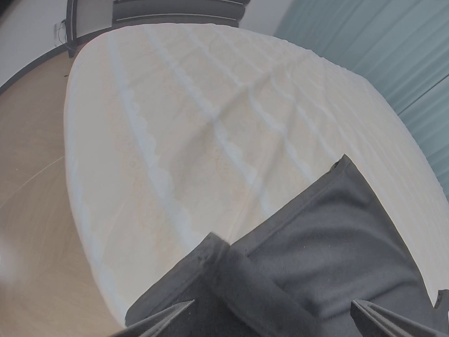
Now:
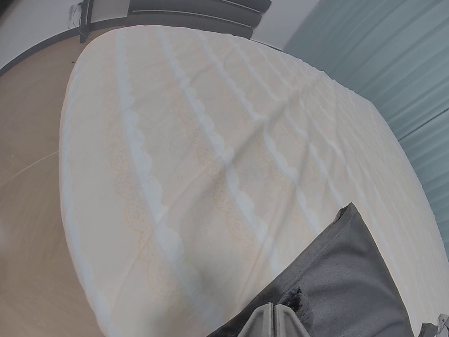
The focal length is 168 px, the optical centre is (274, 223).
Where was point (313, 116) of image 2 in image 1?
[300, 85]
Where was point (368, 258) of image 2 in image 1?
[370, 210]
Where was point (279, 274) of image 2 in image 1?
[272, 215]
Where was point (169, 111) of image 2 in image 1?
[161, 86]
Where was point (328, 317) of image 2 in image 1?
[331, 262]
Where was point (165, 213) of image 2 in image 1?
[157, 160]
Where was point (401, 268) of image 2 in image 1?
[409, 228]
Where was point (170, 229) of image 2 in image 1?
[161, 171]
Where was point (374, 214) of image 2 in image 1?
[373, 172]
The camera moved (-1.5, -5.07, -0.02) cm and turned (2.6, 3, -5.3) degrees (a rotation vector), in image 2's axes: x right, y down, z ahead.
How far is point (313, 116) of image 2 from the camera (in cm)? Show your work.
Match in image 1: (300, 85)
Lens distortion: too large to triangulate
Depth by eye ≈ 30.5 cm
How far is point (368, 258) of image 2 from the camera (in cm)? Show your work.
Match in image 1: (370, 210)
Lens distortion: too large to triangulate
Depth by eye ≈ 23.3 cm
